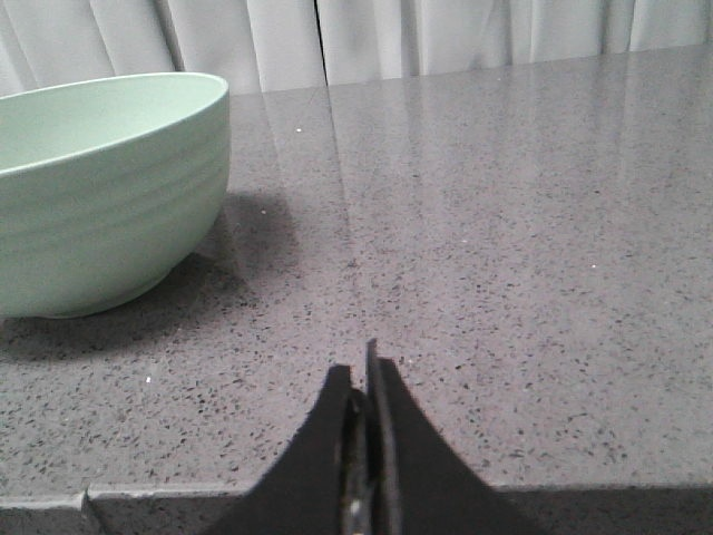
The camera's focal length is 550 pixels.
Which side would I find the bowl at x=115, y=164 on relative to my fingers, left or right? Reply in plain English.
Compared with the jaws, the bowl at x=115, y=164 is off to the left.
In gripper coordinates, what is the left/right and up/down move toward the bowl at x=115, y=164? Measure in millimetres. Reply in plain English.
The alignment correction needed for the bowl at x=115, y=164 in the gripper's own frame is 100 millimetres left and 27 millimetres up.
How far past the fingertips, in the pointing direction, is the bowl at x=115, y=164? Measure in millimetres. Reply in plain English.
The bowl at x=115, y=164 lies ahead of the gripper tips, along the gripper axis, by 123 millimetres.
